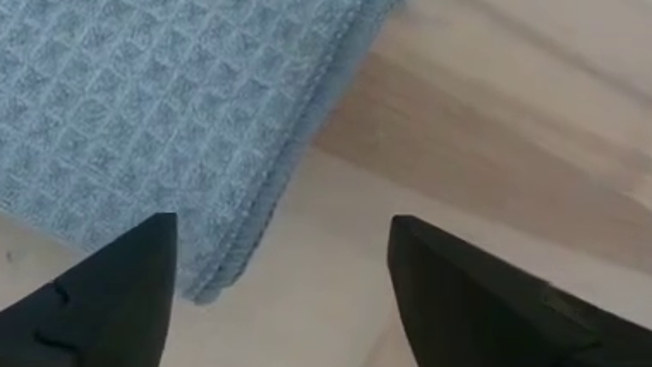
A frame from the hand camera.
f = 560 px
Out of the surface at (307, 239) and the surface at (90, 112), closest to the camera is the surface at (90, 112).
The surface at (544, 252) and the surface at (100, 307) differ in depth, and the closer of them is the surface at (100, 307).
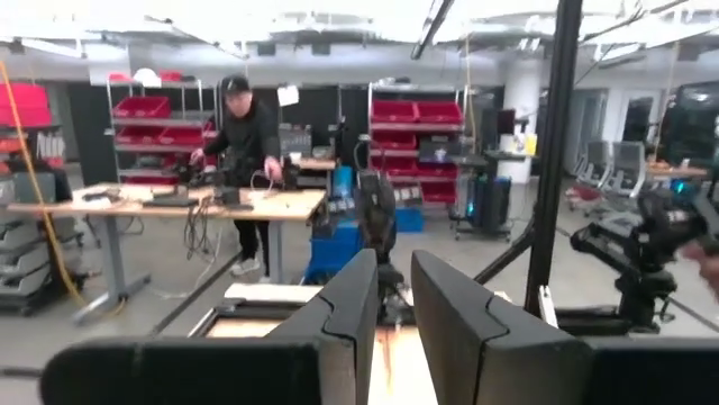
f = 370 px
Out of the surface at (580, 145) and the surface at (246, 129), closest to the camera is the surface at (246, 129).
The surface at (380, 232) and the surface at (184, 44) differ in depth, and the closer of them is the surface at (380, 232).
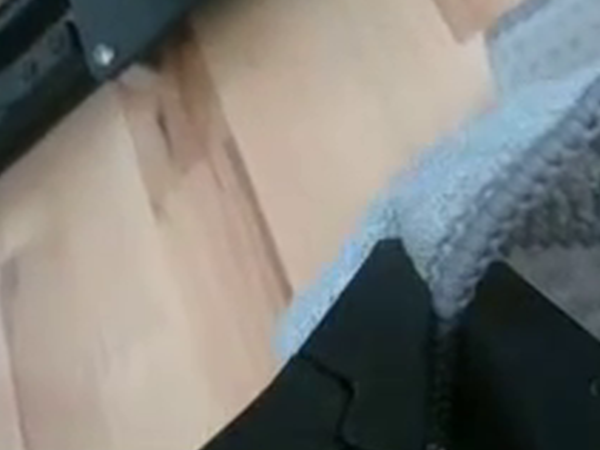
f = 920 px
Out of the surface at (186, 155) and the surface at (368, 269), closest to the camera is the surface at (368, 269).
The surface at (228, 311) and the surface at (527, 306) differ in depth, and the closer of them is the surface at (527, 306).
